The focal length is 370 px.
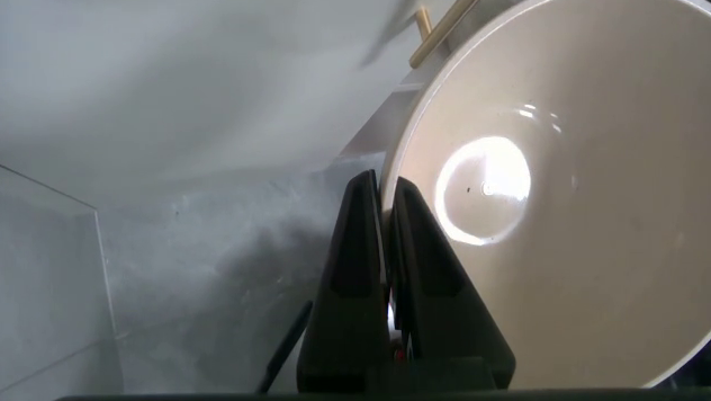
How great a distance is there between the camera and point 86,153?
0.352 metres

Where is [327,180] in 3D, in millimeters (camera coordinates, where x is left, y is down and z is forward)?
(65, -45, 854)

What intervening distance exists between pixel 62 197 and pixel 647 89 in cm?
59.4

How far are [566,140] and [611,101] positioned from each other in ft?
0.080

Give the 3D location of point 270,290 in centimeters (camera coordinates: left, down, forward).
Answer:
(18.1, 19.0, 77.9)

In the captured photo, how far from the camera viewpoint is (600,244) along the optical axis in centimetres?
17.3

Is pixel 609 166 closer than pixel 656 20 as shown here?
No

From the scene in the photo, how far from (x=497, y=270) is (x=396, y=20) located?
186 mm

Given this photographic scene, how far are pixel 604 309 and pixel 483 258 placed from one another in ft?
0.185

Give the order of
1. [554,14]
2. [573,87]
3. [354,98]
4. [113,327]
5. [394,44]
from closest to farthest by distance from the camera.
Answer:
1. [554,14]
2. [573,87]
3. [394,44]
4. [354,98]
5. [113,327]

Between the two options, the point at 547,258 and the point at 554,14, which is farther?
the point at 547,258

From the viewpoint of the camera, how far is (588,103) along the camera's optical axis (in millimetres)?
159

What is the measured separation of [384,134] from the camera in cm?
78.3

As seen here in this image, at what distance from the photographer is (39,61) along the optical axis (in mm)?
206

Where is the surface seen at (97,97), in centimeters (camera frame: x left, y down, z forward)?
(18.3, -7.3, 25.9)

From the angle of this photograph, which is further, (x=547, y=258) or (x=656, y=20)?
(x=547, y=258)

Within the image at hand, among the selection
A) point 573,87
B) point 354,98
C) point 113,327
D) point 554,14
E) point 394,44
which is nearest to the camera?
point 554,14

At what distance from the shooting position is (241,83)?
0.297m

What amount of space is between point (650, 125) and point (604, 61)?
3.6cm

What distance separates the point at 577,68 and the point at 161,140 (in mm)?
361

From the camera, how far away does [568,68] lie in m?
0.148

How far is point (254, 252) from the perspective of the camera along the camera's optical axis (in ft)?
2.551

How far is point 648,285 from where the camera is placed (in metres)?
0.158
